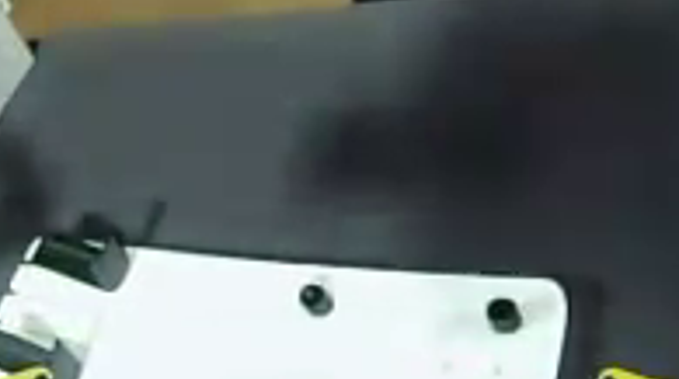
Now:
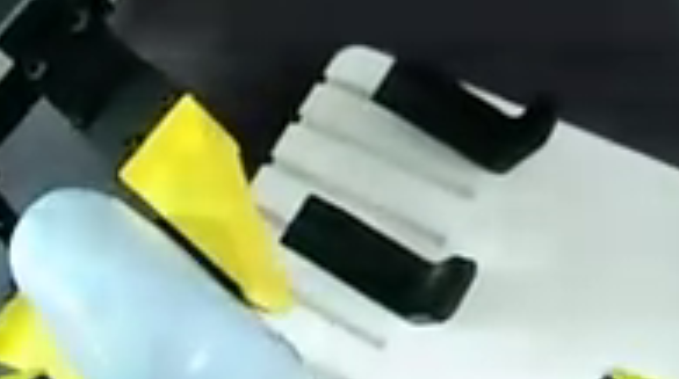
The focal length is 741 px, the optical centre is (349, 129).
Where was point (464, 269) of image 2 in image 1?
[61, 346]
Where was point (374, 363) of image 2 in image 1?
out of view
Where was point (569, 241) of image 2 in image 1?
[159, 324]
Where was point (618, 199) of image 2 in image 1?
[190, 289]
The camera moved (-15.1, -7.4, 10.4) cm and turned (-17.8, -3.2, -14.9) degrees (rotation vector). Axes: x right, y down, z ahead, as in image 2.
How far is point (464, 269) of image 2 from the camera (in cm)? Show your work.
Same point in image 1: (61, 346)
Lens distortion: too large to triangulate
Depth by eye: about 21.1 cm
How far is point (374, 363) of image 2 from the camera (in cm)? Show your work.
Same point in image 1: out of view, so can't triangulate
Depth by eye: about 23.8 cm
